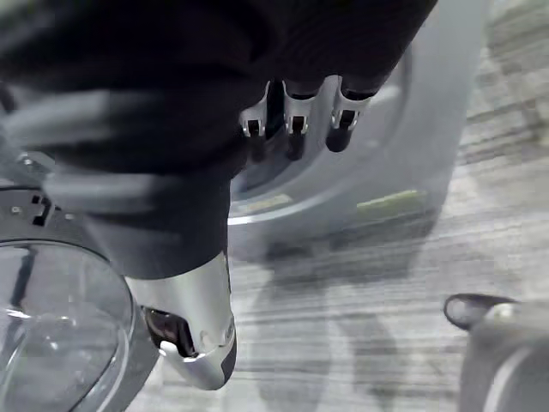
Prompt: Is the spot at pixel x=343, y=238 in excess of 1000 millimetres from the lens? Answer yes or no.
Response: no

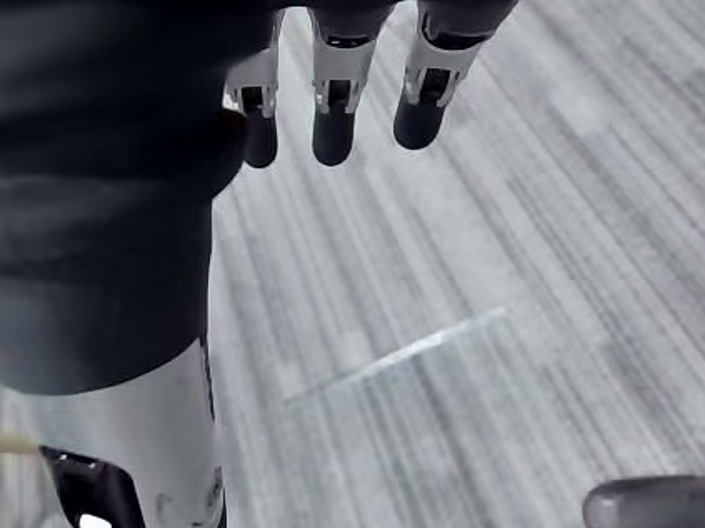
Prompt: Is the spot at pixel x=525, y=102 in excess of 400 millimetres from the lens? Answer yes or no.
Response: yes

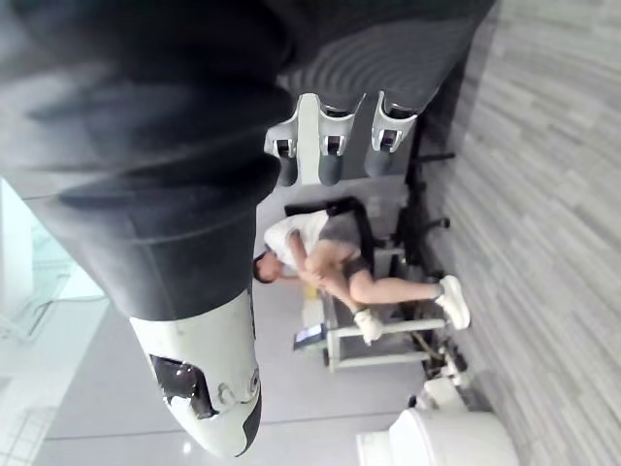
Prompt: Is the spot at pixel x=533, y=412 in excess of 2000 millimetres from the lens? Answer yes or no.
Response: no

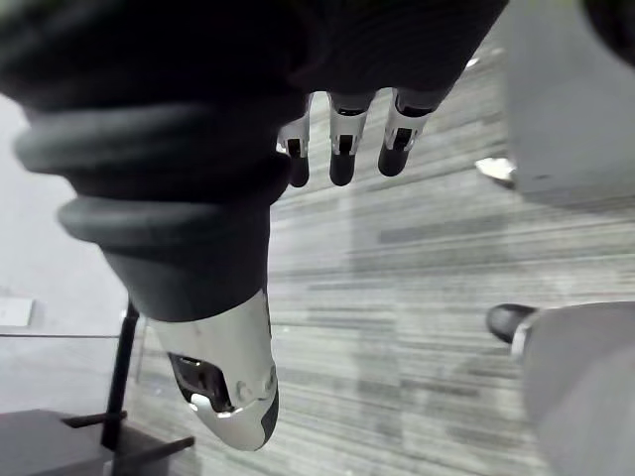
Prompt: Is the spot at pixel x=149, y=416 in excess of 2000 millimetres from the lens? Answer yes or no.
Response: no

